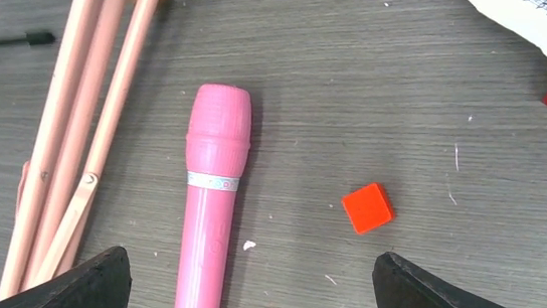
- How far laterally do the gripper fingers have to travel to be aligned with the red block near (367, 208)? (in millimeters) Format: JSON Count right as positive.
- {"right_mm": 70}
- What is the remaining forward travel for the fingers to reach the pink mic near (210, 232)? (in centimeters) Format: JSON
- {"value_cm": 9.7}
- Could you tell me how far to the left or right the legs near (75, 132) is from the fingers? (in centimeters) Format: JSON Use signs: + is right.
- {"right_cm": -12.9}
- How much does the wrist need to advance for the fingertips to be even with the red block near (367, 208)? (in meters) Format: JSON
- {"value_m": 0.090}
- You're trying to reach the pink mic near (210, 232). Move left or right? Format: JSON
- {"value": "left"}
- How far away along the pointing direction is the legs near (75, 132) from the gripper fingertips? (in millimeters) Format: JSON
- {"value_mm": 159}
